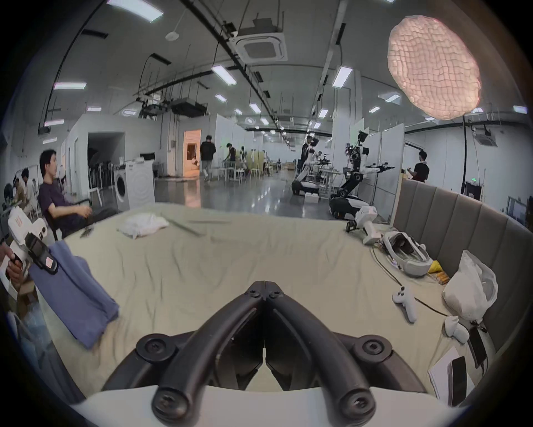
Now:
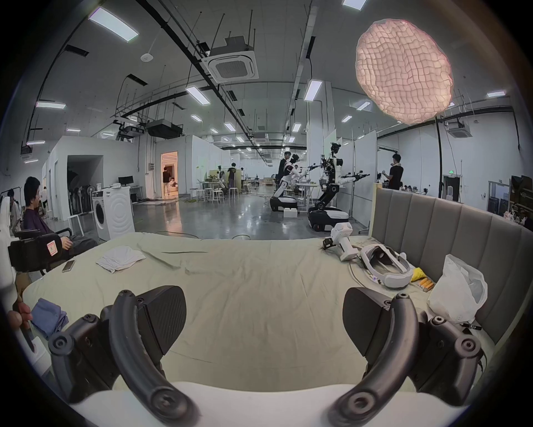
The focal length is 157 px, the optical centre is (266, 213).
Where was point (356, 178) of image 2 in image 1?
[381, 169]
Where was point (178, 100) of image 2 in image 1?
[203, 79]
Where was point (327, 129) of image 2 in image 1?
[355, 117]
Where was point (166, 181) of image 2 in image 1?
[187, 159]
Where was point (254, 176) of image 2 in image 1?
[276, 159]
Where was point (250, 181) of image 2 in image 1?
[272, 164]
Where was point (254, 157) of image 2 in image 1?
[277, 140]
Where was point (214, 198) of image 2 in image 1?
[235, 177]
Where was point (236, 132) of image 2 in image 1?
[261, 114]
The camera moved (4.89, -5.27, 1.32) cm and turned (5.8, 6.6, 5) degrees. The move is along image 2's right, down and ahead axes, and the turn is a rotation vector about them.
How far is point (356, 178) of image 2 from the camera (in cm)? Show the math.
Same point in image 1: (381, 169)
Lens distortion: too large to triangulate
Estimated depth ≈ 226.8 cm
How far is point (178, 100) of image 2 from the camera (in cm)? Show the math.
Same point in image 1: (203, 79)
Lens distortion: too large to triangulate
Estimated depth ≈ 489.5 cm
